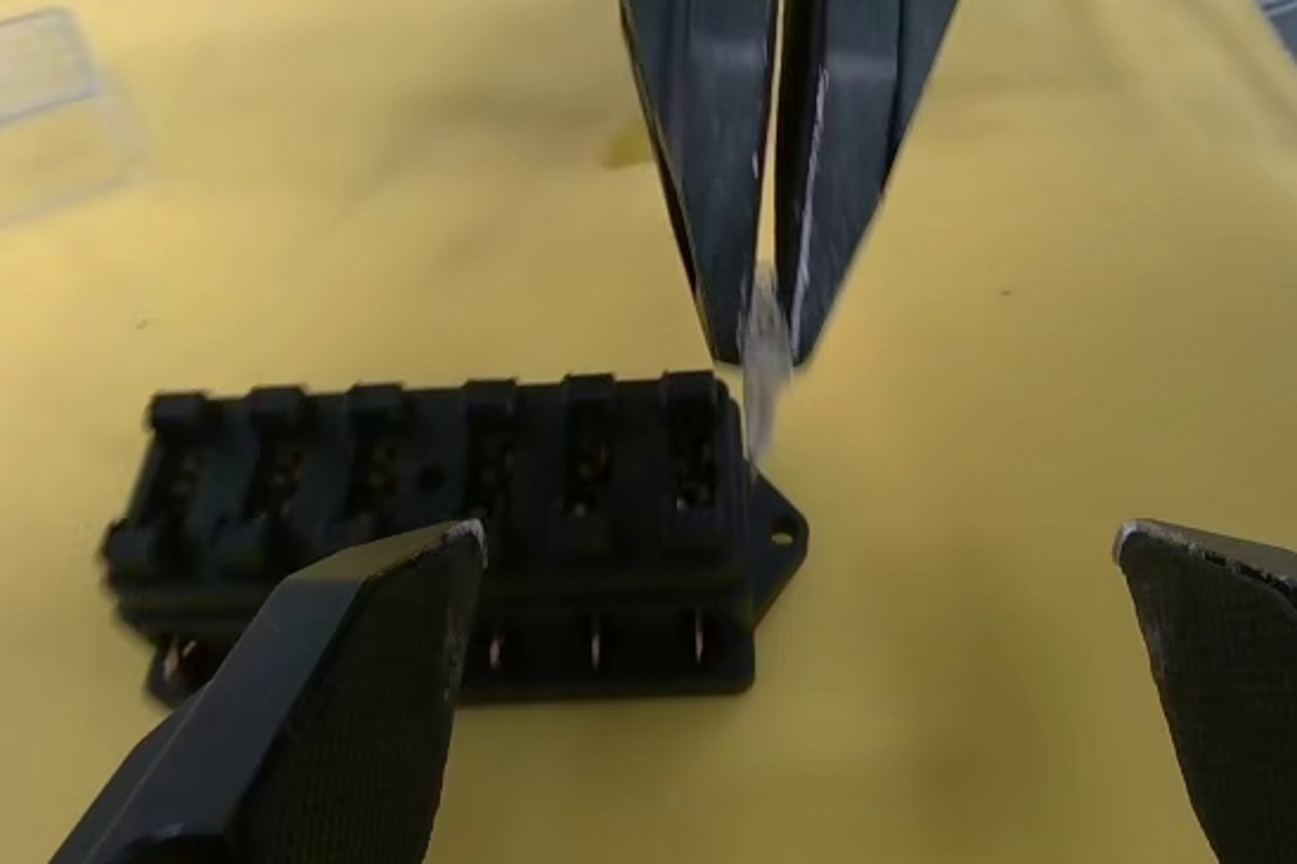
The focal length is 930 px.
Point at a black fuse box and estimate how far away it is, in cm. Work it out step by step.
Pixel: (644, 550)
Edges: (105, 554), (805, 530)
Size in the image = sqrt((805 - 105)^2 + (554 - 530)^2) = 700 px
Real size: about 10.5 cm
Distance from the camera = focal length * real size / size in the image = 930 * 10.5 / 700 = 13.9 cm
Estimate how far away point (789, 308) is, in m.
0.09
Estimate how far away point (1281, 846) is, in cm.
7.4
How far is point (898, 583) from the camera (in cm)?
15.3
